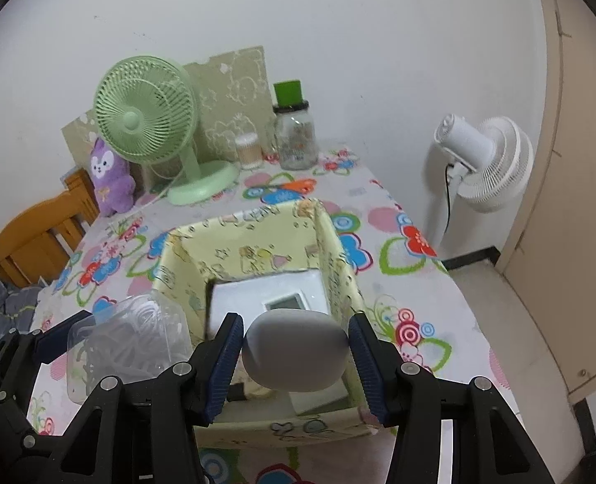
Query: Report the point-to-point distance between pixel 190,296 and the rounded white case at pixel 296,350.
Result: 158 mm
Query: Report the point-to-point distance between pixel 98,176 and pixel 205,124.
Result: 301 mm
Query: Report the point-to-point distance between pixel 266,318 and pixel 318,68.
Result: 600 mm
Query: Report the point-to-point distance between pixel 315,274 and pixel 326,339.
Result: 173 mm
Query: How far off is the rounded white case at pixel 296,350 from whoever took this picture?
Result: 110 mm
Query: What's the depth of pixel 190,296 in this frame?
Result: 229 mm
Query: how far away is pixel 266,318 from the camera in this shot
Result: 115 mm
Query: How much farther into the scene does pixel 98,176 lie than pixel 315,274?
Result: 186 mm
